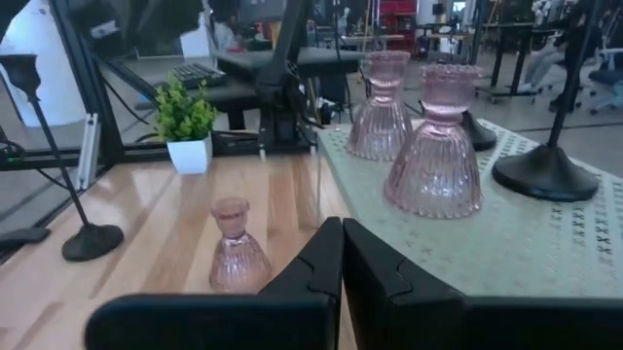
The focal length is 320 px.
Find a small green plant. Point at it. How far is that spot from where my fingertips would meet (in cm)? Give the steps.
Where the fingertips would meet: pixel (342, 231), depth ≈ 10.9 cm
Small green plant: pixel (187, 115), depth ≈ 54.2 cm
Ahead = object depth - fingertip depth = 54.2 - 10.9 = 43.3 cm
Right of the fingertips ≈ -22.3 cm
Down from the fingertips ≈ -12.5 cm
Straight-line distance = √(ahead² + right² + down²) = √(43.3² + (-22.3)² + (-12.5)²) = 50.3 cm
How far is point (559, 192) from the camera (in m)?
0.220
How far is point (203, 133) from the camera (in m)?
0.559
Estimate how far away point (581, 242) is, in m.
0.181
